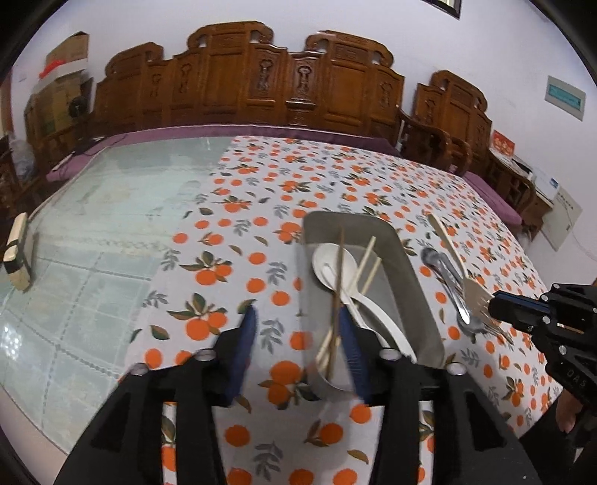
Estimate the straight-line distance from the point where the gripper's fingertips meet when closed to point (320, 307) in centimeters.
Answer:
12.0

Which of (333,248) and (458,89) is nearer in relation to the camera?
(333,248)

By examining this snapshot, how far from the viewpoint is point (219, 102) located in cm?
105.2

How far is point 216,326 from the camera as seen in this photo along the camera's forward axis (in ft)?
0.709

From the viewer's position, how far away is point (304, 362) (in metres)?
0.203

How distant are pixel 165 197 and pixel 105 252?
15.6 cm

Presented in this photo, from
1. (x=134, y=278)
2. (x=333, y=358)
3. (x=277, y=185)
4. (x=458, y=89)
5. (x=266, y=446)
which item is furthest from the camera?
(x=458, y=89)

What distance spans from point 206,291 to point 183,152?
0.466 m

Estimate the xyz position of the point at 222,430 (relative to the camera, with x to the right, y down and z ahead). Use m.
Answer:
(-0.065, 0.150, 0.144)

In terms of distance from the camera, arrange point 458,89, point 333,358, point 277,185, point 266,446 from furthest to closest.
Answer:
point 458,89, point 277,185, point 333,358, point 266,446

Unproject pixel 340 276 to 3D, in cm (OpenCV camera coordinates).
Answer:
(4.7, 2.5, 24.9)

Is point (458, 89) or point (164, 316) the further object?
point (458, 89)

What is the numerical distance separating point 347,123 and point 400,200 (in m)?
0.939

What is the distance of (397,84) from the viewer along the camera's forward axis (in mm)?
1002

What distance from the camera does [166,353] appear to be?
18.4cm

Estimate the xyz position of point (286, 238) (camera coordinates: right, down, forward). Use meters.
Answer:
(-0.016, -0.022, 0.322)

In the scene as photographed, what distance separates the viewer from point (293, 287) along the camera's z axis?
264 mm

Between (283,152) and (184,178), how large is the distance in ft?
0.853

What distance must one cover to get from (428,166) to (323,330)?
0.745 metres

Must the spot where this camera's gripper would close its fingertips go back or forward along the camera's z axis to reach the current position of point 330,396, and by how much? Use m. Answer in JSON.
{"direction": "forward", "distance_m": 0.034}

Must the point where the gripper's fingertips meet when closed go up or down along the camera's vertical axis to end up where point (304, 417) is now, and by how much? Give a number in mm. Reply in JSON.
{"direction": "down", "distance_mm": 108}

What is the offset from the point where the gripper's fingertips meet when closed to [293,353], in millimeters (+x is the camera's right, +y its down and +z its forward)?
(-4, 61, 78)

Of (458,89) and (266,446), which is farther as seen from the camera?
(458,89)

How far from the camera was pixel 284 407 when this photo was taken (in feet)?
0.553

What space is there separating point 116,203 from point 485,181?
6.435 ft

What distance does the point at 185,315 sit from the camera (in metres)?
0.218

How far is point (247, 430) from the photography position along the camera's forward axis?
0.149 meters
